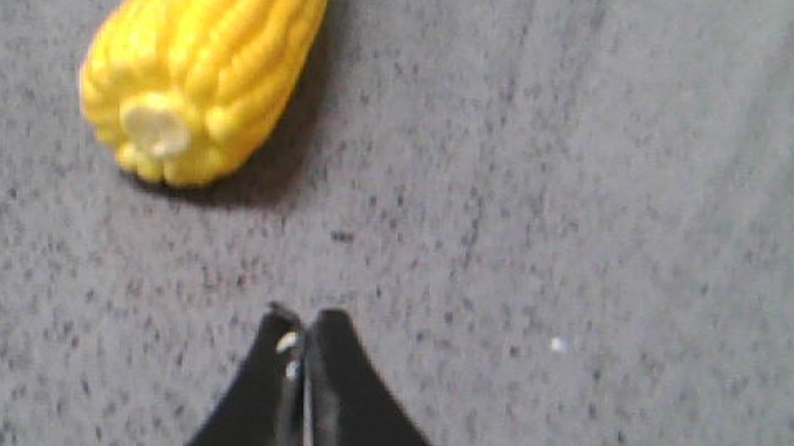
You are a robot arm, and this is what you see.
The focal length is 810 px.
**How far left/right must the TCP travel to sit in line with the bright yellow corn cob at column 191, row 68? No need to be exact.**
27 mm left.

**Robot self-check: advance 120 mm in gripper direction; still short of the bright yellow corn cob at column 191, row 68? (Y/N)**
N.

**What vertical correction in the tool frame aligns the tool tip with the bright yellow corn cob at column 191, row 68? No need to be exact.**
20 mm up.

